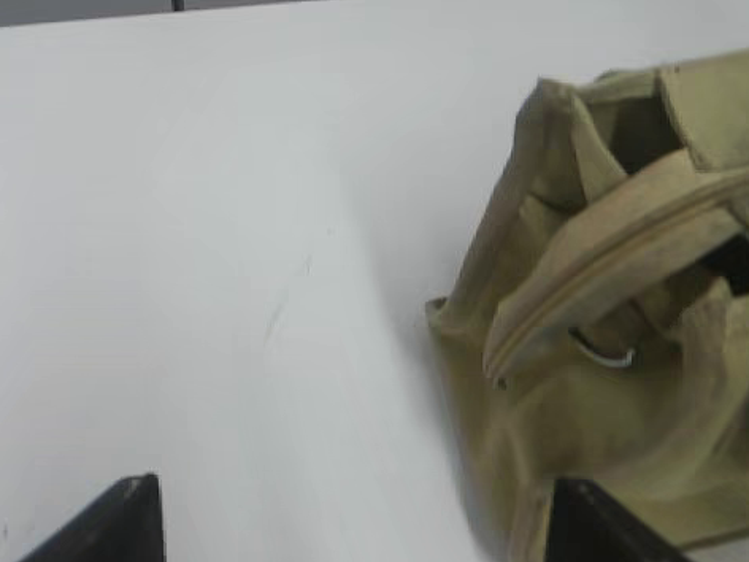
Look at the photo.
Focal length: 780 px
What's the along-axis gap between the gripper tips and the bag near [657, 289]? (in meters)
The forward distance from the fingertips along the gripper's axis to the bag near [657, 289] is 0.123m.

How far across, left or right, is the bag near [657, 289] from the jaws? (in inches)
The TCP must translate sideways to align with the bag near [657, 289], by 3.6in to the right.

